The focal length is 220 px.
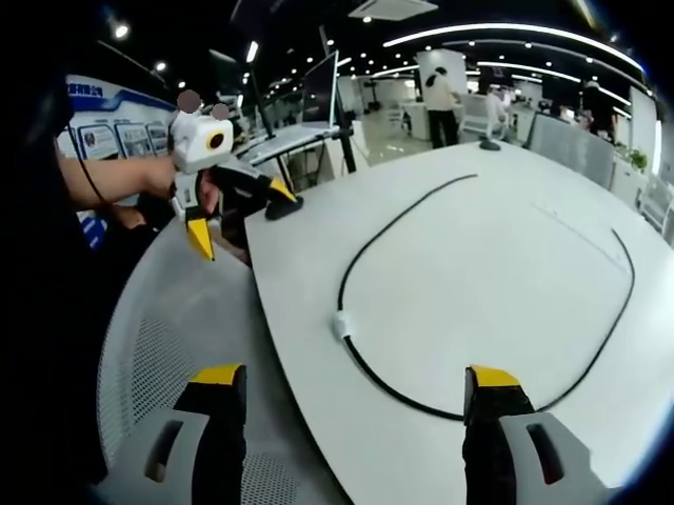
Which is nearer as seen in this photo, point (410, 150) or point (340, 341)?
point (340, 341)

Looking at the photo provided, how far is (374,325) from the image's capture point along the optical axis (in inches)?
9.91

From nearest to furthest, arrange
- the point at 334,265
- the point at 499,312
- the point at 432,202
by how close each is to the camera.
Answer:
the point at 499,312 < the point at 334,265 < the point at 432,202

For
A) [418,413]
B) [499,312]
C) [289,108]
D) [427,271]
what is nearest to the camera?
[418,413]

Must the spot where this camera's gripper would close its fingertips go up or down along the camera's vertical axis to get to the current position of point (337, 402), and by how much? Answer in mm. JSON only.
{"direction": "down", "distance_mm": 78}

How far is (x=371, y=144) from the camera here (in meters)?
3.751

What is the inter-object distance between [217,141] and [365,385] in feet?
1.069

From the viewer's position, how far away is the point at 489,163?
0.581 metres

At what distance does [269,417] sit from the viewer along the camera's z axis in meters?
0.186

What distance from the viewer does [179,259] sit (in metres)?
0.256

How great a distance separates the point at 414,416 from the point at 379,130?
202.70 inches

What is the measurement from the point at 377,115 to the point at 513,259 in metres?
5.359

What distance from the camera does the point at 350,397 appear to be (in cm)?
19.2

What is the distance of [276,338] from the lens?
262mm

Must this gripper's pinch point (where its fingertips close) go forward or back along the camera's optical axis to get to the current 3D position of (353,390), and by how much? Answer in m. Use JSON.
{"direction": "forward", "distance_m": 0.072}

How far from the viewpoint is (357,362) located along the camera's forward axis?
0.221m

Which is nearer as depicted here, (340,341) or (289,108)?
(340,341)

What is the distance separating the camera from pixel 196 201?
209 mm

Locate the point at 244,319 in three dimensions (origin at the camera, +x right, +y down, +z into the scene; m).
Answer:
(-0.151, 0.084, 0.297)

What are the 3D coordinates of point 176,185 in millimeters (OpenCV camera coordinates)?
(-207, -93, 201)

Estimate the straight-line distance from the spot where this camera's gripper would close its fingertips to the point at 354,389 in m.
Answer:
0.098

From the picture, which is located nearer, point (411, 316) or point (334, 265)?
point (411, 316)

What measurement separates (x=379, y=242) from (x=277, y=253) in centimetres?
18.7

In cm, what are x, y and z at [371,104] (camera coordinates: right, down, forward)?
(60.5, -395.2, 456.2)

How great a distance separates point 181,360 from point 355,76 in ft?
19.752

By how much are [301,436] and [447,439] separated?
0.461 feet

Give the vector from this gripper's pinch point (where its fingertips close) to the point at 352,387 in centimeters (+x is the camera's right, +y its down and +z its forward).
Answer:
(0.1, 6.5, 7.4)
